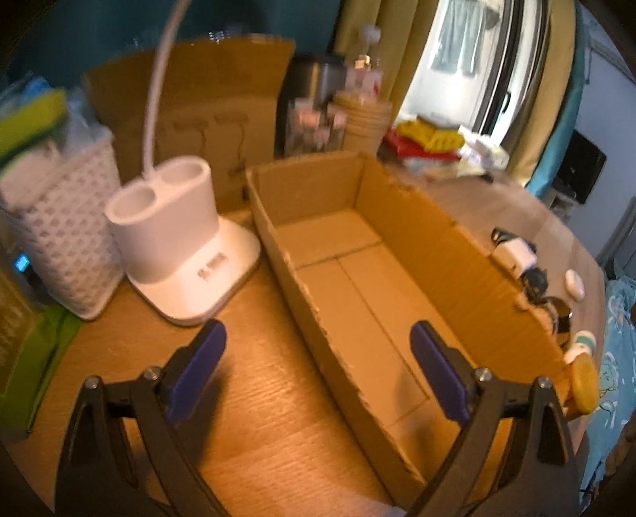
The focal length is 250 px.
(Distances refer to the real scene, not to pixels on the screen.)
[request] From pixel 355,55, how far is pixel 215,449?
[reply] approximately 450 mm
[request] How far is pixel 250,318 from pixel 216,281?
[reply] approximately 36 mm
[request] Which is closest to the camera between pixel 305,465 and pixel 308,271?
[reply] pixel 305,465
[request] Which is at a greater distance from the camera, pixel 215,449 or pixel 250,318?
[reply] pixel 250,318
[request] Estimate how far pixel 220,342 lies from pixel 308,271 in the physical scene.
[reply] approximately 109 mm
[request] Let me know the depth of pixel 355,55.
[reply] approximately 261 mm
